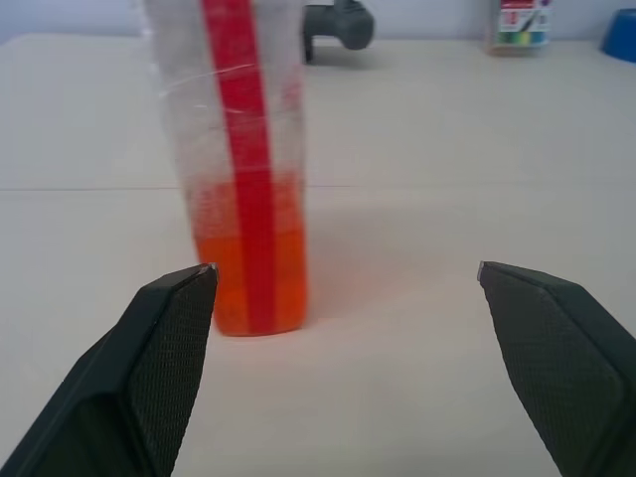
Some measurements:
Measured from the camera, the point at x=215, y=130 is 4.8 inches away.
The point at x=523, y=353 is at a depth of 3.2 inches.
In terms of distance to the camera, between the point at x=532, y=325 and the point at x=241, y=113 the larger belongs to the point at x=241, y=113.
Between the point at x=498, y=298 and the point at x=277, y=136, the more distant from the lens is the point at x=277, y=136.
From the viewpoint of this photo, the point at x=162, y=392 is 2.7 inches away.
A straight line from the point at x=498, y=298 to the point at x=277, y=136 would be 3.2 inches long.
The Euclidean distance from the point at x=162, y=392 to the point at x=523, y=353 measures 2.8 inches.
